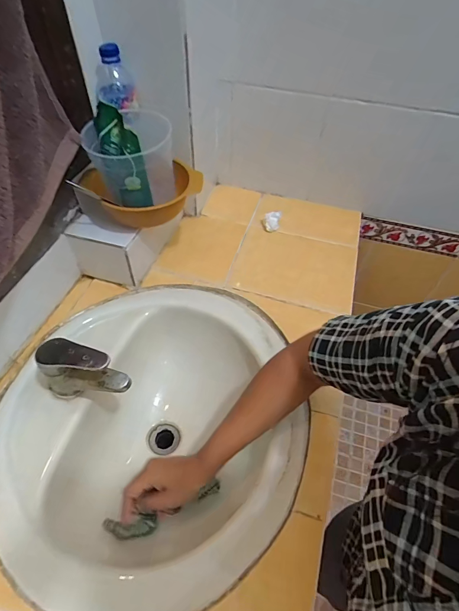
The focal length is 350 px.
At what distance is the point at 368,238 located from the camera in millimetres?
902

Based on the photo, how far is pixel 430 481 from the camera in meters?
0.26

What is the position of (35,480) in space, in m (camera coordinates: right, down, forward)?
(-0.264, 0.239, 0.479)

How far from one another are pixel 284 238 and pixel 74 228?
0.43 m

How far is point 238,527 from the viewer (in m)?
0.47

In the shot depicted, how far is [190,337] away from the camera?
0.69 m

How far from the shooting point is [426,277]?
0.97 meters

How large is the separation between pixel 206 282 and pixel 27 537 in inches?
18.68

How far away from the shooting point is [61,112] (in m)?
0.51

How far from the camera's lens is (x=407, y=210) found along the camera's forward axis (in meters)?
0.83

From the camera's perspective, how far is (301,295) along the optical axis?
2.290 ft

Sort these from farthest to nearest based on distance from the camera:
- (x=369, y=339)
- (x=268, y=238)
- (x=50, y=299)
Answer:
(x=268, y=238)
(x=50, y=299)
(x=369, y=339)

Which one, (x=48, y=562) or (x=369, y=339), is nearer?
(x=369, y=339)

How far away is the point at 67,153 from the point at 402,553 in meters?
0.63

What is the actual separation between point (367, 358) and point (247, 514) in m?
0.29

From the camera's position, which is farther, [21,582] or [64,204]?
[64,204]

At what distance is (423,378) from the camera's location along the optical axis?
27.3 centimetres

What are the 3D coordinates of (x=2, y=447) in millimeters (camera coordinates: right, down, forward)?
(-327, 204, 508)

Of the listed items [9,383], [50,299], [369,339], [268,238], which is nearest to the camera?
[369,339]

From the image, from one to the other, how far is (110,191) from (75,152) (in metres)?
0.08

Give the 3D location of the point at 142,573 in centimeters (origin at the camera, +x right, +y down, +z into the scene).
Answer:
(-10.6, 32.6, 42.8)

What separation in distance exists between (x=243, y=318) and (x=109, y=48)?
507 millimetres

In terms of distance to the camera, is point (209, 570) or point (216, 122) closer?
point (209, 570)
